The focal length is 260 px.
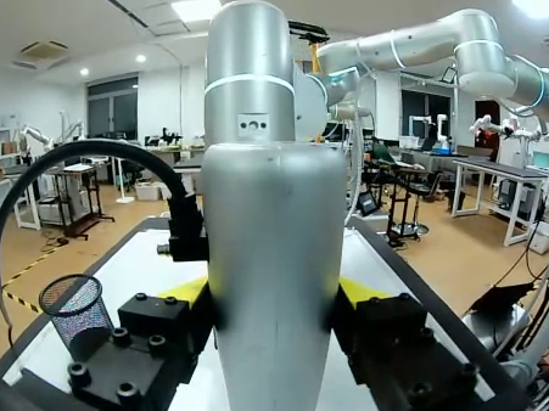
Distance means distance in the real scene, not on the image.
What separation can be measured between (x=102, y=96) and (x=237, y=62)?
6543 millimetres

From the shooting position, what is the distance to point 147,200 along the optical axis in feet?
12.140

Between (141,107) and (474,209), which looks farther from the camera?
(141,107)

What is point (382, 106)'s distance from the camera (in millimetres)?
4895

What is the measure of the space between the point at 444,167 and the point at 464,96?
2.393 metres

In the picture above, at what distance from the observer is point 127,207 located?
334.3 cm

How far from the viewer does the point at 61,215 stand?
2.125 metres

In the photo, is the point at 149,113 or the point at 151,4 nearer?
the point at 151,4

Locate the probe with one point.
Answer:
(275, 293)

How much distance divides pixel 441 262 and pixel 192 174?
212.9cm

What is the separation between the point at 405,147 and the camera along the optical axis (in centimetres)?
441.6

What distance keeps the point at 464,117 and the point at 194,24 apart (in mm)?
5999

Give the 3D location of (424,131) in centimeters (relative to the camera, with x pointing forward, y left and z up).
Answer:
(479.3, -329.1, 156.5)

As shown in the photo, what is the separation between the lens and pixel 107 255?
497mm

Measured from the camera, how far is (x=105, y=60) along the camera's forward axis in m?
3.518

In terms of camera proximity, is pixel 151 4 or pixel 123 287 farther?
pixel 151 4

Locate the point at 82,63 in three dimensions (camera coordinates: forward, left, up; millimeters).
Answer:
(3321, 3713, 2623)

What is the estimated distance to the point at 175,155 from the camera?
398.6cm
